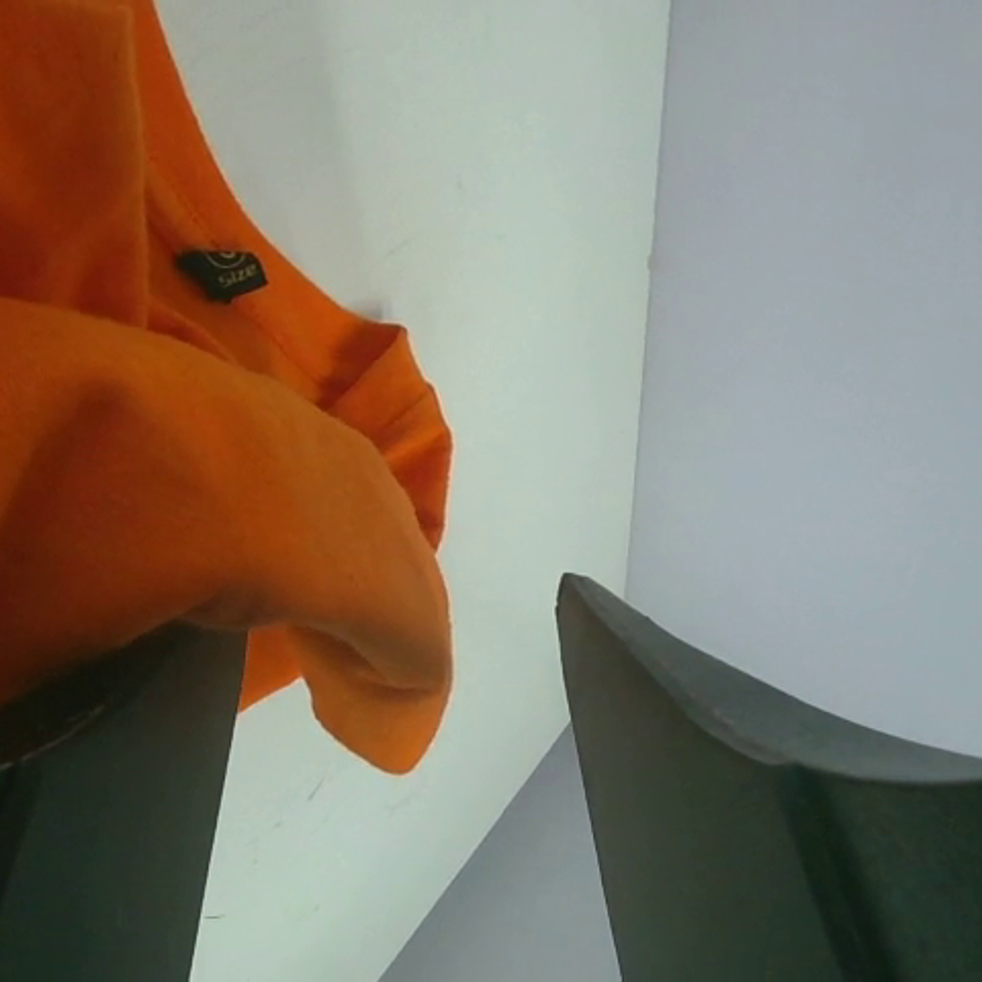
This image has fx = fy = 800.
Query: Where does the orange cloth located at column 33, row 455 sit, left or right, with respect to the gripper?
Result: Left.
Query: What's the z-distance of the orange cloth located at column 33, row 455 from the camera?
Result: About 105 mm.
